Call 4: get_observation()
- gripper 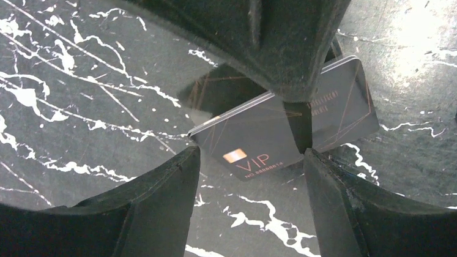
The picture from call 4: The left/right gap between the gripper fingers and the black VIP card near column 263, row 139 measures 7 mm to the right.
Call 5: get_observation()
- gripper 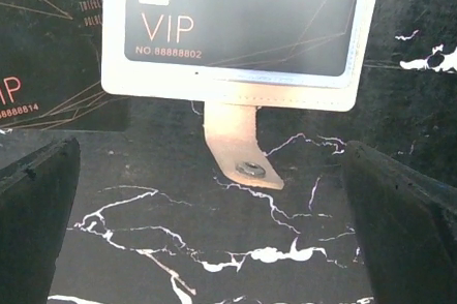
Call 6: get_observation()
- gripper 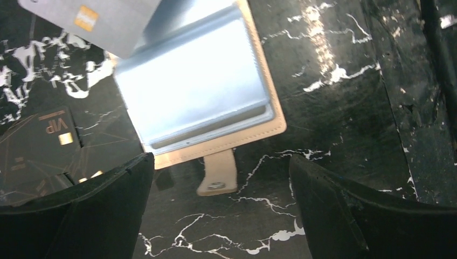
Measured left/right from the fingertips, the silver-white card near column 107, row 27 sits 62 mm to the left.
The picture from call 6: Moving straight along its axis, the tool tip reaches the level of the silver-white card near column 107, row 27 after 44 mm.
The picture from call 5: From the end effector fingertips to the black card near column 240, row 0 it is 57 mm.
